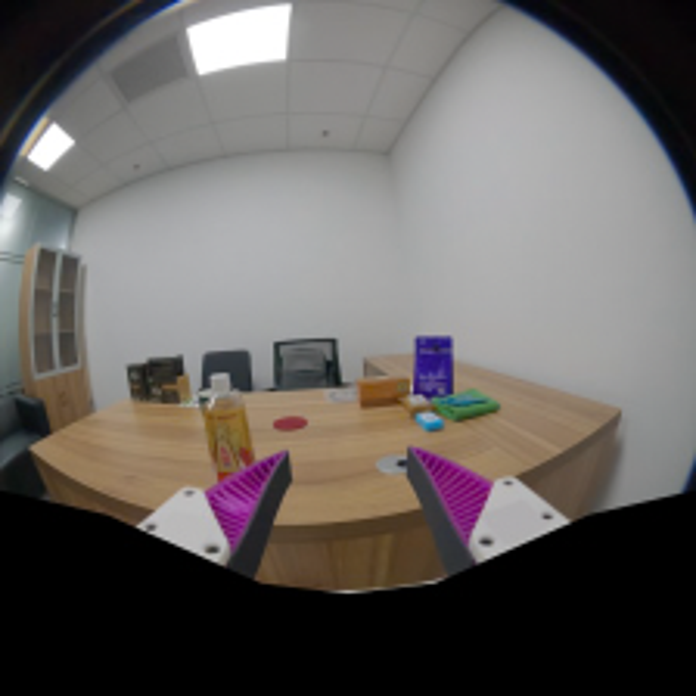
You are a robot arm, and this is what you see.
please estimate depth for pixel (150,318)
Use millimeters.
Pixel (150,318) sits about 1802 mm away.
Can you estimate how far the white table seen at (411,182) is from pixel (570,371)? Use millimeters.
I can't find the white table in this picture.
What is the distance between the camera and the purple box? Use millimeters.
Maybe 793 mm.
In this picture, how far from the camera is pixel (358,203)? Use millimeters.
The camera is 2066 mm from pixel (358,203).
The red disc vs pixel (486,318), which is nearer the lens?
The closer one is the red disc.
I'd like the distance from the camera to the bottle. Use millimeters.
The camera is 344 mm from the bottle.
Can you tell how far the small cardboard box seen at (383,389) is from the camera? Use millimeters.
That's 772 mm.
